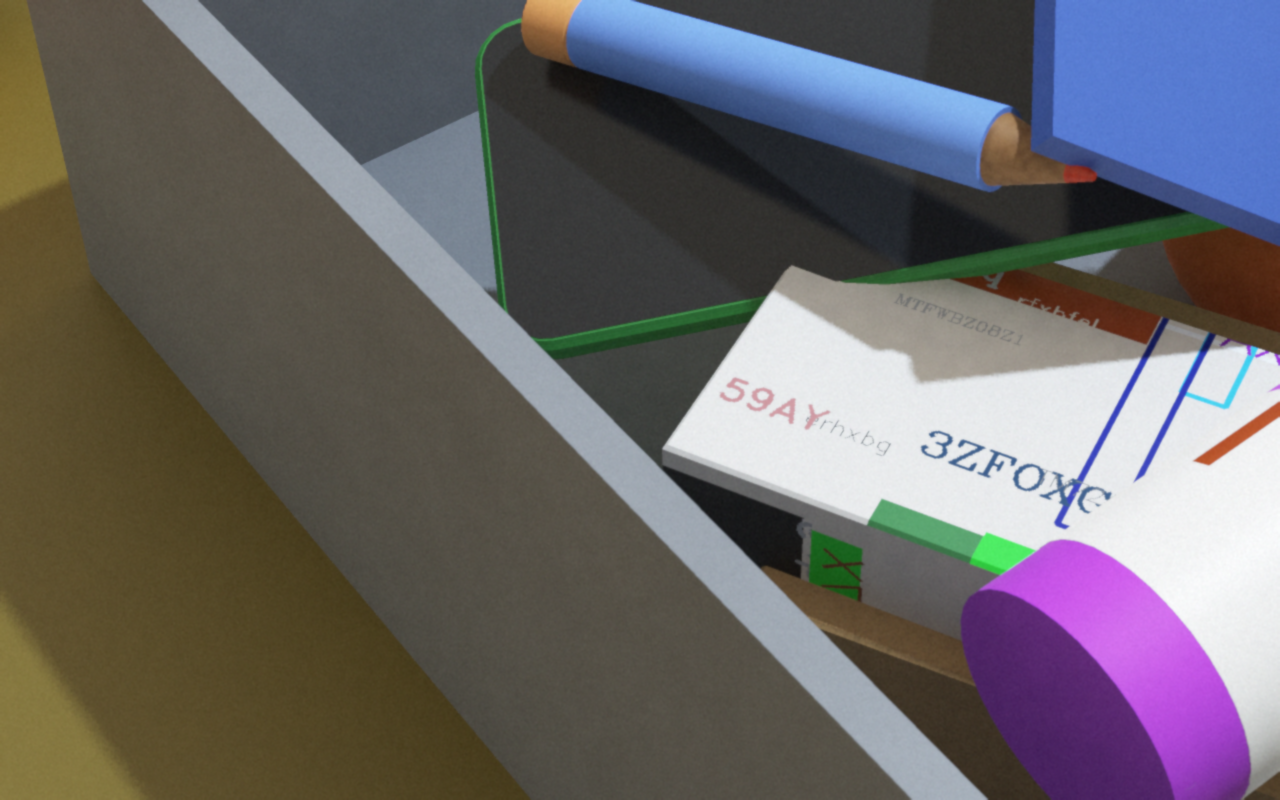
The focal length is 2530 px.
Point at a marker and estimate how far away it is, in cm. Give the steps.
Pixel: (796, 91)
Opposite edges: (798, 134), (821, 54)
Size in the image = sqrt((821 - 798)^2 + (134 - 54)^2) = 83 px
Physical size: about 1.6 cm
Distance from the camera = focal length * physical size / size in the image = 2530 * 1.6 / 83 = 48.8 cm
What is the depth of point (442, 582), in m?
0.478
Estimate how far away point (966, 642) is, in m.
0.413
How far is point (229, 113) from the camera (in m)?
0.459
